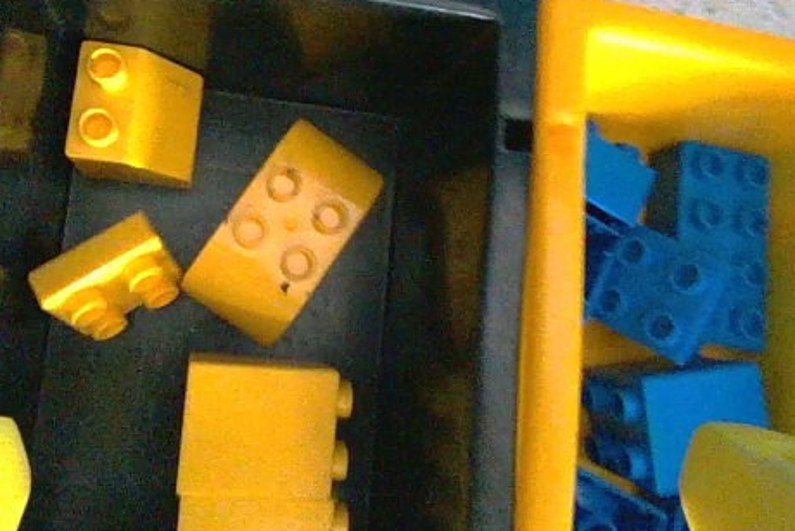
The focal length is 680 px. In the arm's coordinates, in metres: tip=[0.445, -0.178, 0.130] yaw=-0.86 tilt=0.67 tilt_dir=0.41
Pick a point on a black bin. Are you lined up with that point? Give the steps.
Black bin: at (405, 61)
Going straight down, the gripper lands at: (280, 395)
Gap right in the picture ≈ 0.027 m
Gap up in the picture ≈ 0.084 m
Picture right, in the arm's axes = (cos(yaw), sin(yaw)) = (cos(-0.86), sin(-0.86)) = (0.652, -0.758)
Picture up, in the arm's axes = (-sin(yaw), cos(yaw)) = (0.758, 0.652)
Move = gap right × picture right + gap up × picture up = 0.027 × (0.652, -0.758) + 0.084 × (0.758, 0.652) = (0.081, 0.034) m
New position = tip + move = (0.445, -0.178) + (0.081, 0.034) = (0.526, -0.144) m
Length of the move = √(0.081² + 0.034²) = 0.088 m
Lined up (within 0.02 m)? 0.088 ≥ 0.02, so no
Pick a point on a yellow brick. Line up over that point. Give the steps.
Yellow brick: at (301, 208)
Going straight down, the gripper lands at: (280, 395)
Gap right in the picture ≈ 0.006 m
Gap up in the picture ≈ 0.050 m
Picture right, in the arm's axes = (cos(yaw), sin(yaw)) = (cos(-0.86), sin(-0.86)) = (0.652, -0.758)
Picture up, in the arm's axes = (-sin(yaw), cos(yaw)) = (0.758, 0.652)
Move = gap right × picture right + gap up × picture up = 0.006 × (0.652, -0.758) + 0.050 × (0.758, 0.652) = (0.042, 0.028) m
New position = tip + move = (0.445, -0.178) + (0.042, 0.028) = (0.487, -0.150) m
Length of the move = √(0.042² + 0.028²) = 0.050 m
Lined up before the move (within 0.02 m)? 0.050 ≥ 0.02, so no
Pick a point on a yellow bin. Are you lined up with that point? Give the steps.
Yellow bin: at (662, 78)
Going straight down, the gripper lands at: (280, 395)
Gap right in the picture ≈ 0.087 m
Gap up in the picture ≈ 0.078 m
Picture right, in the arm's axes = (cos(yaw), sin(yaw)) = (cos(-0.86), sin(-0.86)) = (0.652, -0.758)
Picture up, in the arm's axes = (-sin(yaw), cos(yaw)) = (0.758, 0.652)
Move = gap right × picture right + gap up × picture up = 0.087 × (0.652, -0.758) + 0.078 × (0.758, 0.652) = (0.116, -0.015) m
New position = tip + move = (0.445, -0.178) + (0.116, -0.015) = (0.561, -0.193) m
Length of the move = √(0.116² + (-0.015)²) = 0.117 m
Lined up (within 0.02 m)? 0.117 ≥ 0.02, so no
